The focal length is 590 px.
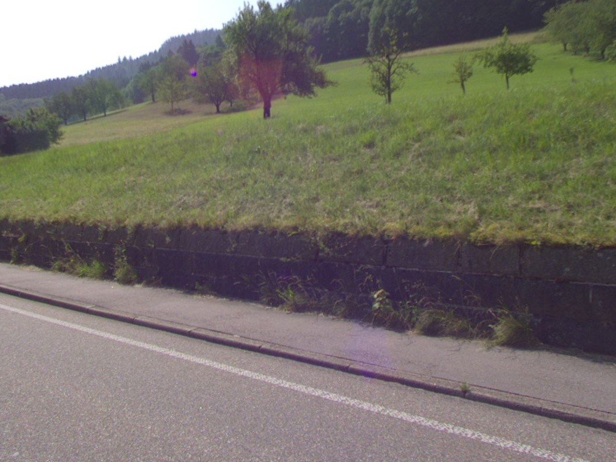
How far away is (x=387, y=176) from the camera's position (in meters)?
7.80

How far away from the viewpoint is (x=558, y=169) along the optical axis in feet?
21.9

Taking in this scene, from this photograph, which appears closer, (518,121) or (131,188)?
(518,121)

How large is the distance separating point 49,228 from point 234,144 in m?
4.03

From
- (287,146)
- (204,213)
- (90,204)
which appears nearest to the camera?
(204,213)

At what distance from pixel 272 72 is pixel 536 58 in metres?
20.6

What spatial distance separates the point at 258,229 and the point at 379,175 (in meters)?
1.76

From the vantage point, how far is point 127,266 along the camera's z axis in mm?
9189

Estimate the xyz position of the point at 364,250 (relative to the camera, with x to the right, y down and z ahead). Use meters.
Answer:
(0.63, 0.20, 6.72)

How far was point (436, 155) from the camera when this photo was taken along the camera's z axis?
8001mm

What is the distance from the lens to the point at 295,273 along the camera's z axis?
7.30 meters

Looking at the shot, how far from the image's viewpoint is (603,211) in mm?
5806

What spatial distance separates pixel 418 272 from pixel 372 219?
86 cm

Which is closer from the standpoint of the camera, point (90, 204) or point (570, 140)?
point (570, 140)

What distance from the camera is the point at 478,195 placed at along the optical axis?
6.55m

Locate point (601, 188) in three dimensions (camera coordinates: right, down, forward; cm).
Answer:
(286, -42, 610)

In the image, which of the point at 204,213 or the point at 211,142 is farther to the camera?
the point at 211,142

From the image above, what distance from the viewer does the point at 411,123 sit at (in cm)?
936

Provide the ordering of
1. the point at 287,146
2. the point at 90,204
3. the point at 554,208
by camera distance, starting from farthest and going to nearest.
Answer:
the point at 90,204 → the point at 287,146 → the point at 554,208

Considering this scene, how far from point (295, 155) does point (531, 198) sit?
13.5ft

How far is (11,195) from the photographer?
13723 millimetres

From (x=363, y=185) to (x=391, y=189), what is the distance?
0.47 metres

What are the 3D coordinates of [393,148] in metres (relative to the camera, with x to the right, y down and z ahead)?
(1.21, -1.16, 8.54)
